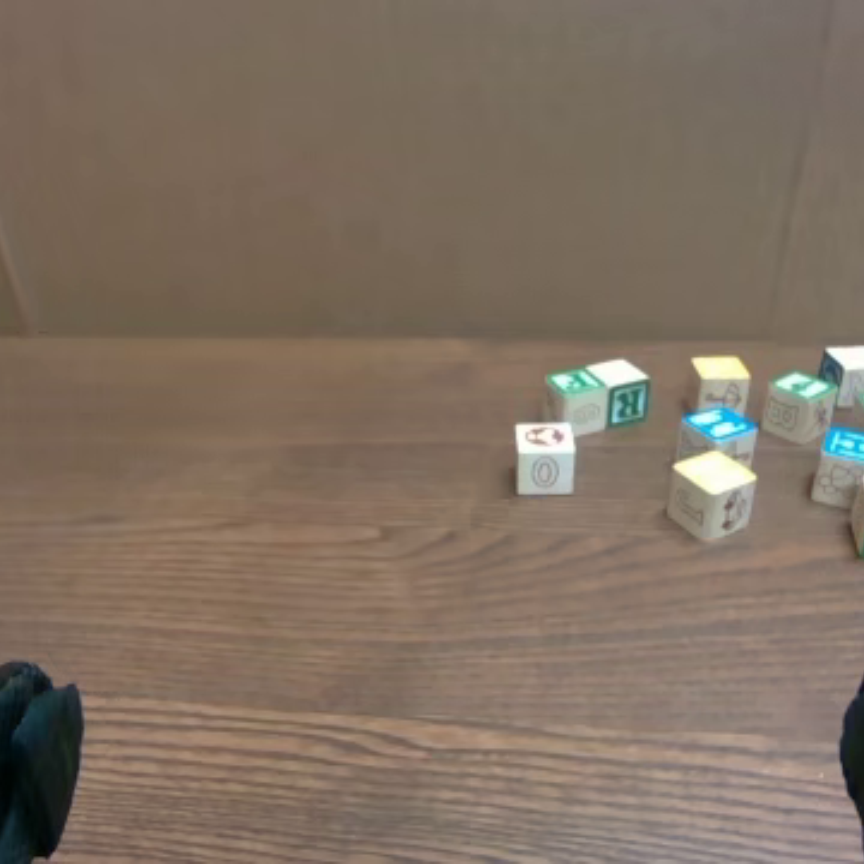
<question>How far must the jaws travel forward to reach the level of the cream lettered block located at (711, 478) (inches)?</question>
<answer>10 inches more.</answer>
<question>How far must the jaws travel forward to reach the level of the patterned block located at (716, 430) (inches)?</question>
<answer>12 inches more.</answer>
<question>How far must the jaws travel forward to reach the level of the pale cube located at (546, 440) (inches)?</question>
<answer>12 inches more.</answer>
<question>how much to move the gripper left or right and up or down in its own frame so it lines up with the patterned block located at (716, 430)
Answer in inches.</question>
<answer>Move 6 inches right and 4 inches down.</answer>
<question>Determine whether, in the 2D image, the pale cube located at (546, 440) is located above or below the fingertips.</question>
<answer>The pale cube located at (546, 440) appears above the fingertips in the 2D image.</answer>
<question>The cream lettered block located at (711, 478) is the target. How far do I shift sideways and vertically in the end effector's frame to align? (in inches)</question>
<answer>Go 5 inches right and 5 inches down.</answer>
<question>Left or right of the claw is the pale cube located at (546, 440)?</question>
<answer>For the pale cube located at (546, 440), it's right.</answer>
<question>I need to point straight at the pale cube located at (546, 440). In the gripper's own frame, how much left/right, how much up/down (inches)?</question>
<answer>Move 2 inches right and 5 inches down.</answer>
